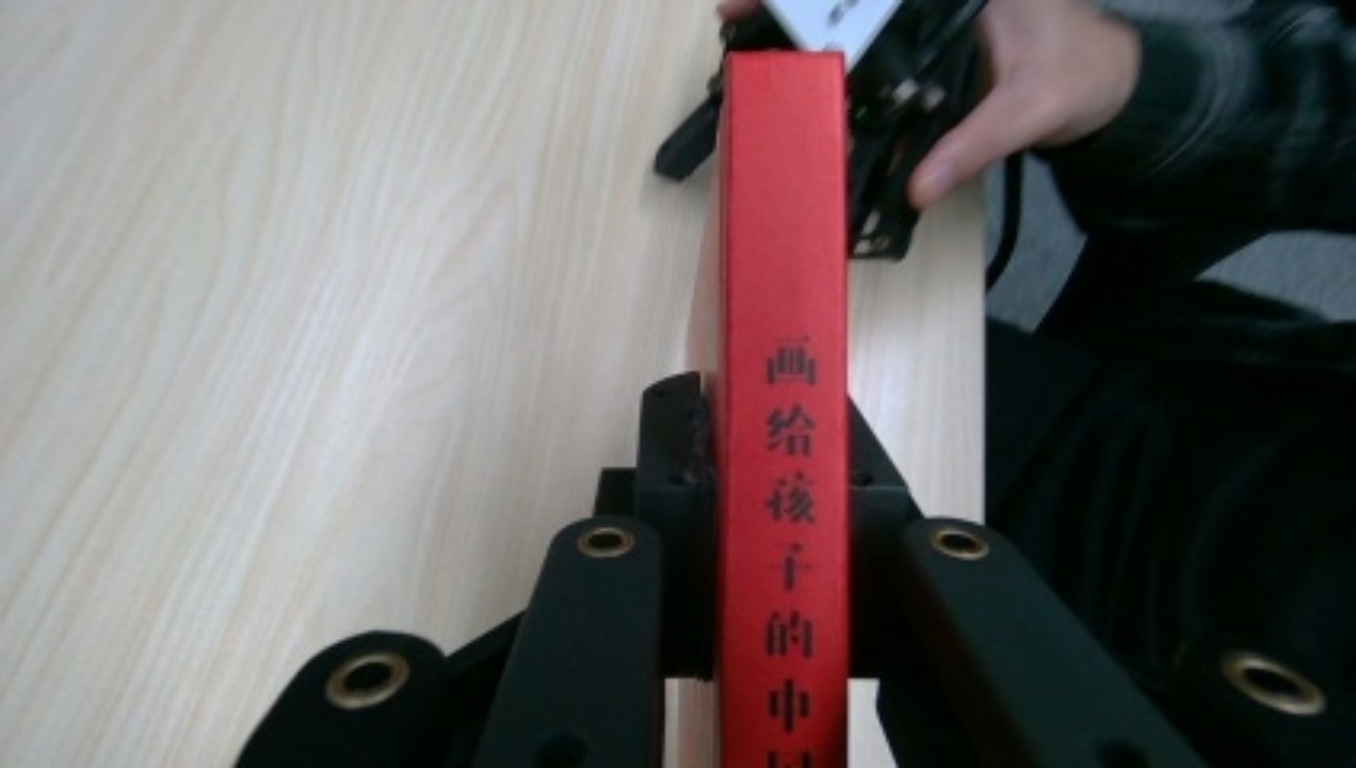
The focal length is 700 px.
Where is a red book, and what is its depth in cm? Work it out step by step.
Location: (778, 376)
Opposite edges: (714, 409), (845, 409)
Span in pixels = 845 - 714 = 131 px
Physical span ≈ 1.3 cm
Distance = focal length × physical span / span in pixels = 700 × 1.3 / 131 = 6.9 cm
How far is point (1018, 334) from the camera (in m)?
0.438
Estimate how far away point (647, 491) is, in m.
0.080
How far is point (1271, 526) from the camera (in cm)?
29.5
